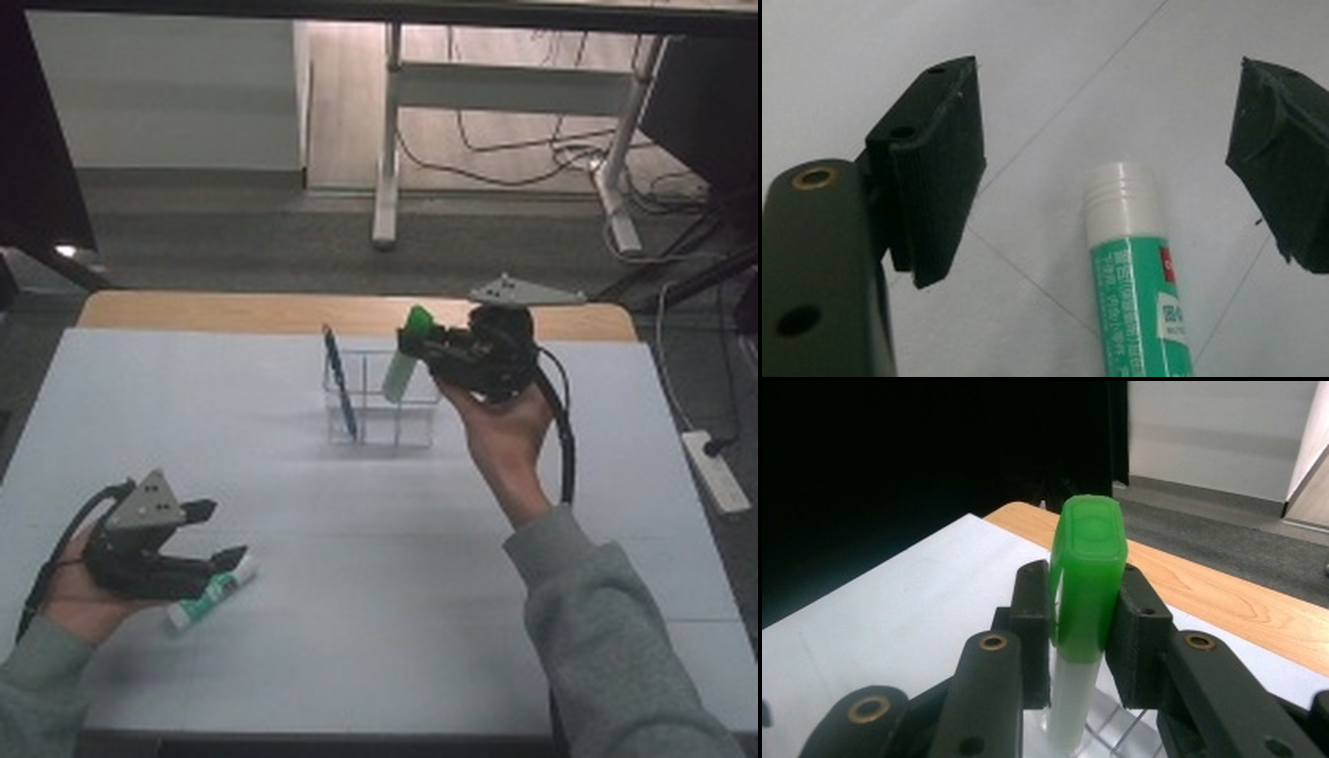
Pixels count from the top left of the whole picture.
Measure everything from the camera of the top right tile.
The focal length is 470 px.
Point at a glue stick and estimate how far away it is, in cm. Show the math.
Pixel: (1135, 285)
Endpoints: (1094, 287), (1173, 276)
Size in pixels = sqrt((1173 - 1094)^2 + (287 - 276)^2) = 80 px
True size: about 2.3 cm
Depth = focal length * true size / size in pixels = 470 * 2.3 / 80 = 13.5 cm
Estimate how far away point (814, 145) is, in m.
0.184
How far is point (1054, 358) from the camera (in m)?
0.146
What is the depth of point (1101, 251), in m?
0.143
